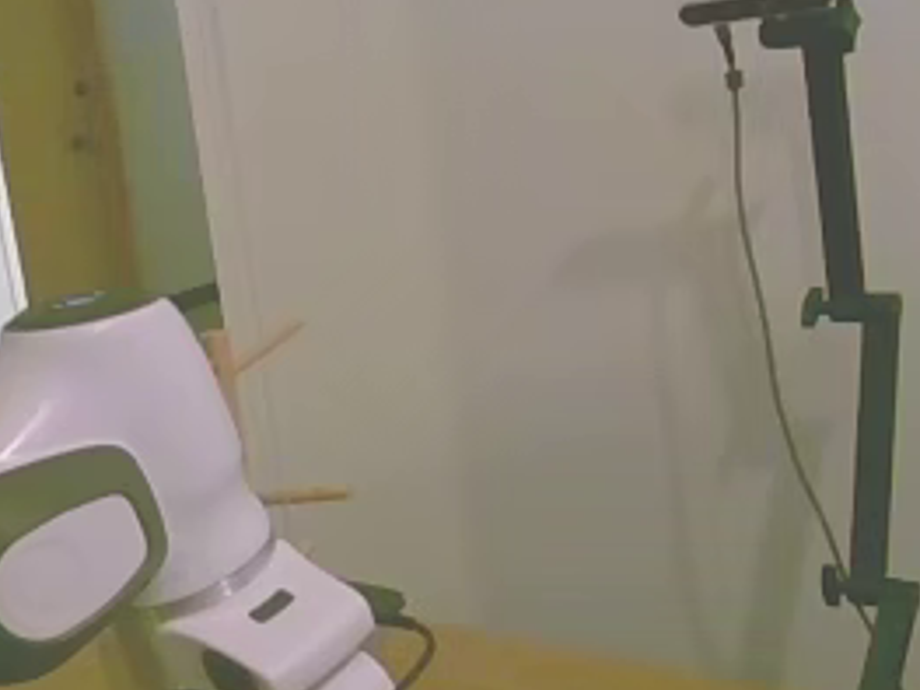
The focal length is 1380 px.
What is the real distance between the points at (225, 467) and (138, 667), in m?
0.105
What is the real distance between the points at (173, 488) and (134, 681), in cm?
17.1
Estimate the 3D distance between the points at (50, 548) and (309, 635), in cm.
12.1
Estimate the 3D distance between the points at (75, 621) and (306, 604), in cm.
10.9
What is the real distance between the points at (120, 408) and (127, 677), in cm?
20.3
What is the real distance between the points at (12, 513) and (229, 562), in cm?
11.5
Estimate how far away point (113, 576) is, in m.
0.548
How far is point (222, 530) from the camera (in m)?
0.603
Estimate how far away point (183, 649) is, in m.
0.602
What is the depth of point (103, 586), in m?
0.546
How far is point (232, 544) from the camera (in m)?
0.605
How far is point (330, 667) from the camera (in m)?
0.587
